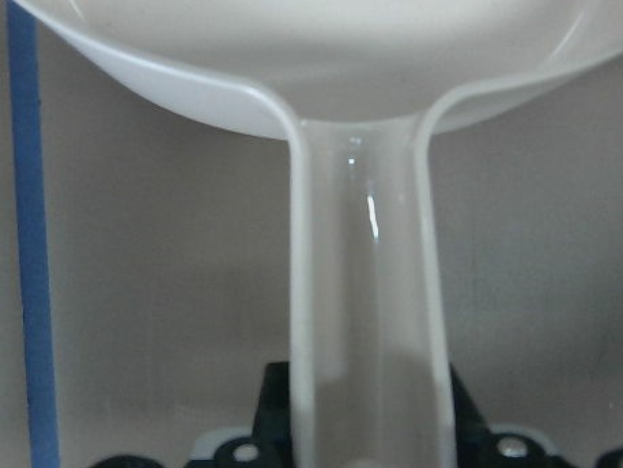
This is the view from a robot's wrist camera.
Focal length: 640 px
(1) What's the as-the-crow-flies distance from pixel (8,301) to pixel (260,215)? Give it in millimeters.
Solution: 95 mm
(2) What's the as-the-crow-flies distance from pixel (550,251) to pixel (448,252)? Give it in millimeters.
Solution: 39 mm
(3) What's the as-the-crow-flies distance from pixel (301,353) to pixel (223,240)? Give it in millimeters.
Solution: 112 mm
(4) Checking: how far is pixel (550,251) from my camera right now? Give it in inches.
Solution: 9.4 in
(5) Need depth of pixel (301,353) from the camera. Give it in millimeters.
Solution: 126 mm
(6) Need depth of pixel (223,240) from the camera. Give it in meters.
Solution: 0.232 m
